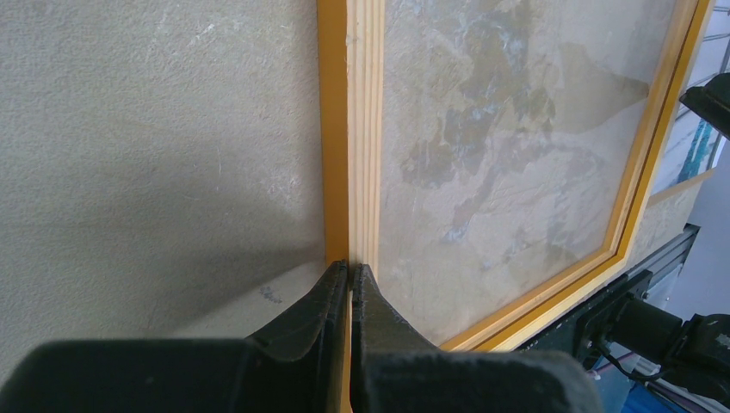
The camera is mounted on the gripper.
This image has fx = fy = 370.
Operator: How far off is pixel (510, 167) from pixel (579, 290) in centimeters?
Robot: Looks like 18.2 cm.
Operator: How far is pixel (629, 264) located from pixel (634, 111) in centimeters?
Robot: Somewhere around 23.4 cm.
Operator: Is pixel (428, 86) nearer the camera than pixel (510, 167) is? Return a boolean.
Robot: true
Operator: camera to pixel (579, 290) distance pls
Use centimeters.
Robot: It's about 33.3 cm away.
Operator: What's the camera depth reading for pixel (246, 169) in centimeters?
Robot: Looks like 12.7 cm.
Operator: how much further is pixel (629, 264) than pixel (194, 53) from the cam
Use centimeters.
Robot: My estimate is 34.7 cm.
